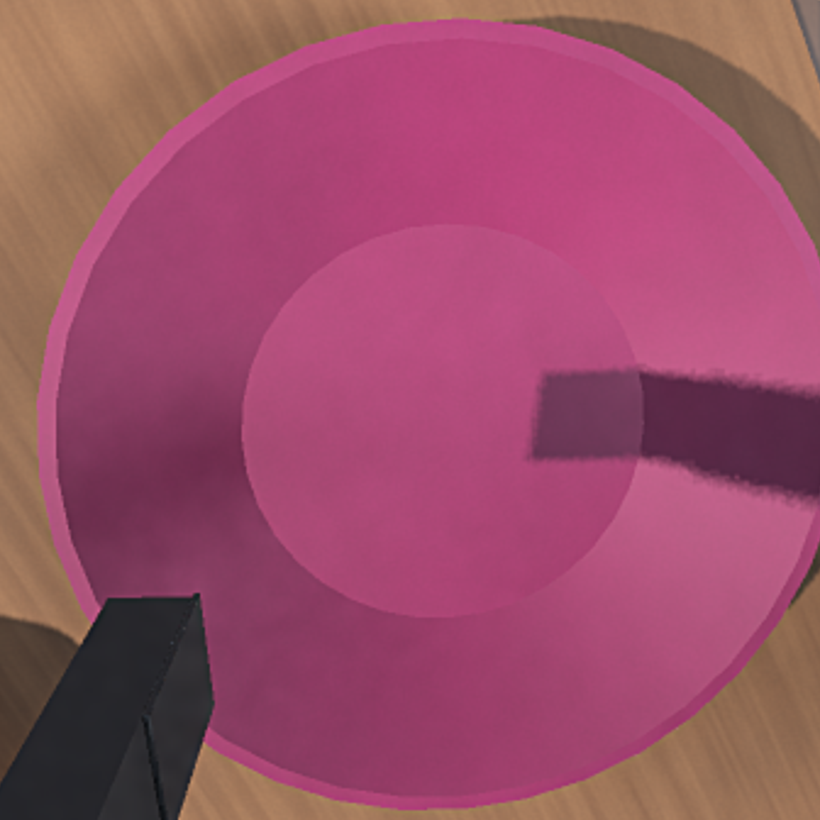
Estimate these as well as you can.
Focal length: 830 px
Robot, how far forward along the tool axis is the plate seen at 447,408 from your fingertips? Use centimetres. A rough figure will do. 7 centimetres forward.
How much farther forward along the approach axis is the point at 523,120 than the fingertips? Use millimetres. 71 millimetres in the pointing direction.
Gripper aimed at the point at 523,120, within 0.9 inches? nope
